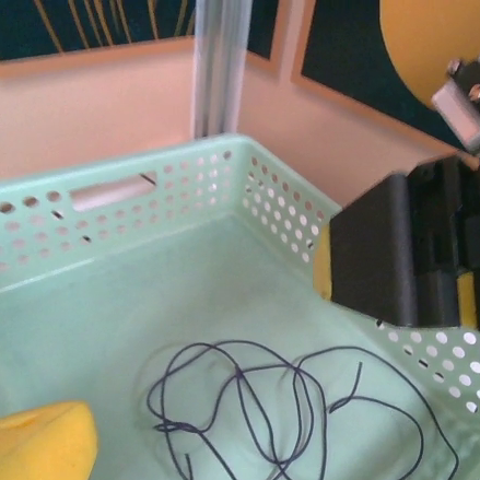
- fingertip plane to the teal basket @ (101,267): 0.240 metres
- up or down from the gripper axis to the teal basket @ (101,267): down
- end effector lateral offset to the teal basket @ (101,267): left: 0.165 metres
